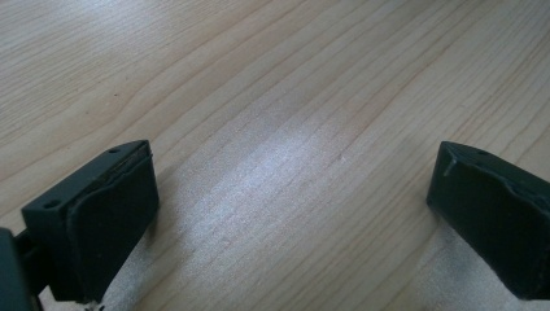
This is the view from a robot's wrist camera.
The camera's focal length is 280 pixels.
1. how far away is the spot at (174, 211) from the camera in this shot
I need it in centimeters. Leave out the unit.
9.6
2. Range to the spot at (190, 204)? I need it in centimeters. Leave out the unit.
9.7
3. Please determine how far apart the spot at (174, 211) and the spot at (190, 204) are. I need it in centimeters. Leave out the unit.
0.6
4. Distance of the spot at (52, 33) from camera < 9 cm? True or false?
False.
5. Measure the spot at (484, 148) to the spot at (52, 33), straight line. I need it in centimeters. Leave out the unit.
18.9
